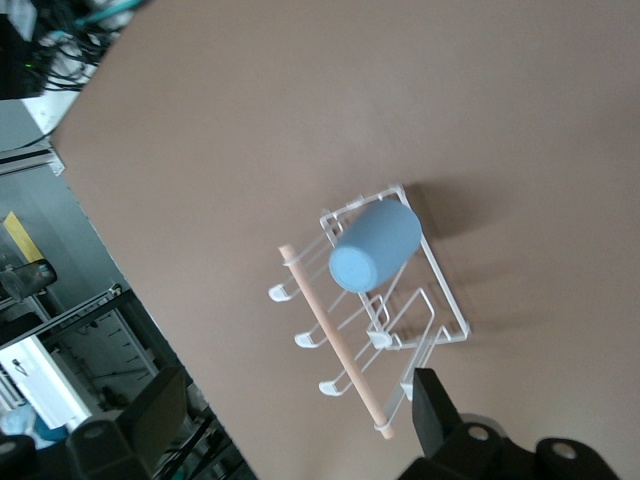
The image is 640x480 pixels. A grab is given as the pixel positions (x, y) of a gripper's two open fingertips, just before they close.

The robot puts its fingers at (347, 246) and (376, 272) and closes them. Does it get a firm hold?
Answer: No

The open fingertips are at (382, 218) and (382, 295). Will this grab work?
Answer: Yes

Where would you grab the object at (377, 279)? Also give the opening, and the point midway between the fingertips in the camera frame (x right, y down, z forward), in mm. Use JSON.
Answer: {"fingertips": [[336, 225], [399, 282]], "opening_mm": 86, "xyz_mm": [46, 9, 395]}

